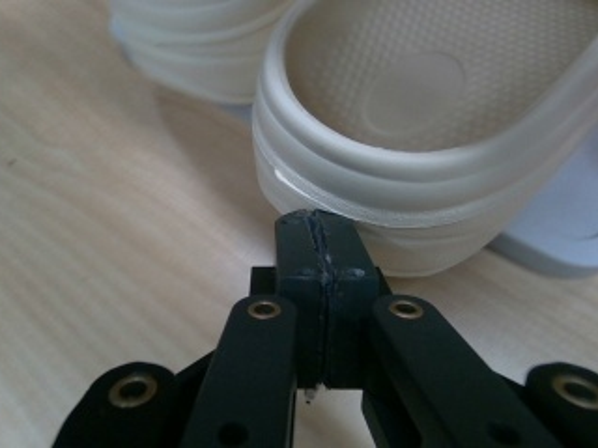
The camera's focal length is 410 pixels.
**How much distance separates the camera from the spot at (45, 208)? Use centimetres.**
16.6 centimetres.

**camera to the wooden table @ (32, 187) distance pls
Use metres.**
0.171 metres.

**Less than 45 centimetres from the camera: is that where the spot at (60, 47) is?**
Yes.

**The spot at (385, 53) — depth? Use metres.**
0.124 metres.

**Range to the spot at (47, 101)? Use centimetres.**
19.2 centimetres.

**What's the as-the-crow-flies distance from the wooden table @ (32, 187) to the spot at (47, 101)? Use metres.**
0.049 metres.

